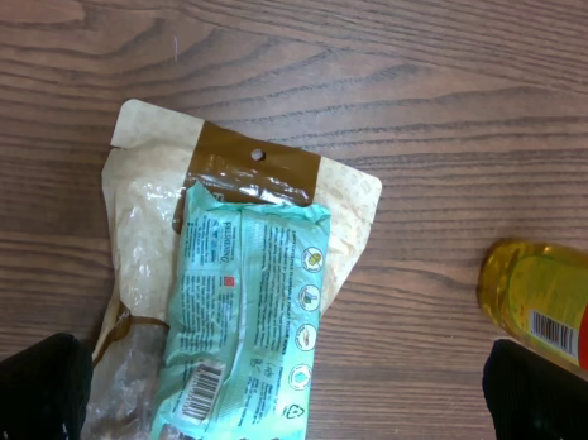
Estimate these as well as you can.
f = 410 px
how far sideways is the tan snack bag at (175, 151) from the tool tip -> In the left-right direction, the tan snack bag is displaced from the claw by 5.5 cm left.
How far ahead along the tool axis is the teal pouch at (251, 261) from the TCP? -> Only counting the approach direction, the teal pouch is forward of the fingertip plane by 9.9 cm.
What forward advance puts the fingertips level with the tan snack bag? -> To be level with the tan snack bag, the gripper must still advance 13.5 cm.
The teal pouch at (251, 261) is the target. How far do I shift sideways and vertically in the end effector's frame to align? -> The alignment correction needed for the teal pouch at (251, 261) in the gripper's own frame is 1.4 cm left and 3.7 cm down.
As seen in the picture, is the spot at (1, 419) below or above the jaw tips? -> The spot at (1, 419) appears below the jaw tips in the picture.
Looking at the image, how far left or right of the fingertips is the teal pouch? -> Measured sideways from the fingers, the position of the teal pouch is 1.4 cm left.
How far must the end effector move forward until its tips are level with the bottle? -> Looking down the gripper's axis, the fingertips are behind the bottle by 10.4 cm.
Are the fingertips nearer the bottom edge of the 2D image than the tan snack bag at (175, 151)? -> Yes.
